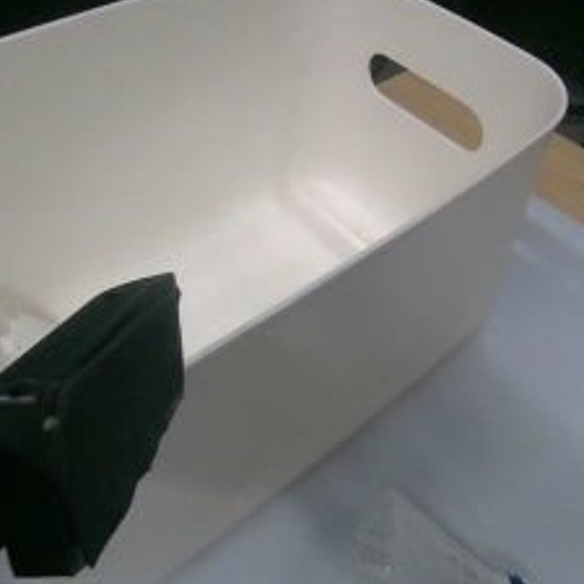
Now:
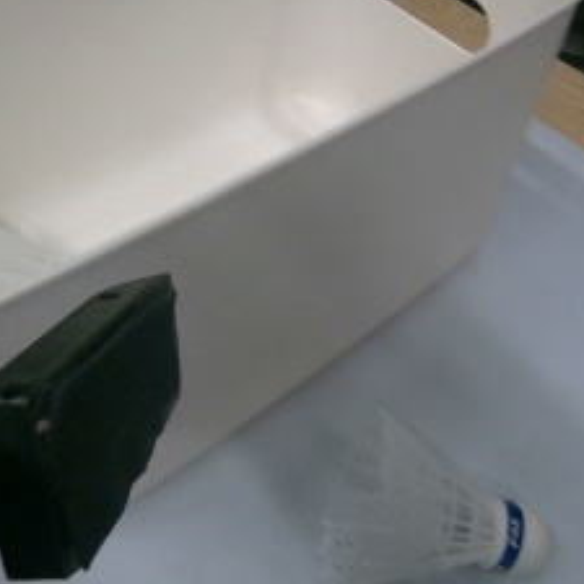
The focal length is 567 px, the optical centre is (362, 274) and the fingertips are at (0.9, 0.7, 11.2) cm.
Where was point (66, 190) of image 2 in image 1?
[100, 279]
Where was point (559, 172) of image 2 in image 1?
[556, 246]
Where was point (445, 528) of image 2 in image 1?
out of view
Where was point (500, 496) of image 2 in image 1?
[506, 572]
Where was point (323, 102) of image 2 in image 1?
[333, 185]
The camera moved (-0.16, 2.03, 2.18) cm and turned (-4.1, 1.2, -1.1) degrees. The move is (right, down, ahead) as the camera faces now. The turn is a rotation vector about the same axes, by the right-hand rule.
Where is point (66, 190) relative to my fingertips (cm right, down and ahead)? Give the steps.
In image 1: (100, 279)
Lens distortion: small
Without the rotation = (100, 279) rotated by (4.1, -1.2, 1.1) degrees = (85, 233)
Shift in y = 233 - 190 = 43 px
Pixels from centre = 233 - 274 = -41 px
Depth = (focal length * move down - pixels from centre * move ahead) / shift = (567 * 2.03 - (-41) * 2.18) / 43 = (1151.01 - (-89.38)) / 43 = 1240.39 / 43 = 28.8 cm
Right of the camera ~ -15.2 cm
Down from the camera ~ -4.3 cm
From the fingertips = (right, down, depth) - fingertips = (-15.2, -4.3, 28.8) - (0.9, 0.7, 11.2) = (-16.1, -5.0, 17.6) cm
Would the fingertips close on that exact spot? no
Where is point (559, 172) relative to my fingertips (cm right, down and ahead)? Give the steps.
In image 1: (556, 246)
Lens distortion: small
Without the rotation = (556, 246) rotated by (4.1, -1.2, 1.1) degrees = (545, 209)
Shift in y = 209 - 172 = 37 px
Pixels from centre = 209 - 274 = -65 px
Depth = (focal length * move down - pixels from centre * move ahead) / shift = (567 * 2.03 - (-65) * 2.18) / 37 = (1151.01 - (-141.7)) / 37 = 1292.71 / 37 = 34.9 cm
Right of the camera = (x - centre x) * depth / focal length = (559 - 362) * 34.9 / 567 = 12.1 cm
Down from the camera = (y - centre y) * depth / focal length = (172 - 274) * 34.9 / 567 = -6.3 cm
From the fingertips = (right, down, depth) - fingertips = (12.1, -6.3, 34.9) - (0.9, 0.7, 11.2) = (11.2, -7.0, 23.7) cm
Would the fingertips close on that exact spot? no
